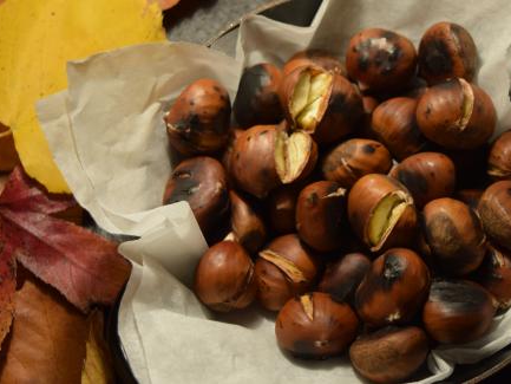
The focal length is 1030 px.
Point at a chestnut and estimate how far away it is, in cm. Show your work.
Pixel: (315, 326)
Opposite edges: (274, 329), (359, 324)
Apparent span = √((359 − 274)² + (329 − 324)²) = 85 px
True span ≈ 3.1 cm
Depth = focal length × true span ÷ apparent span = 1030 × 3.1 ÷ 85 = 37.6 cm
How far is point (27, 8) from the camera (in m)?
0.454
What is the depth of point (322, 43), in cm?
43.5
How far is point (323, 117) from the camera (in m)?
0.395
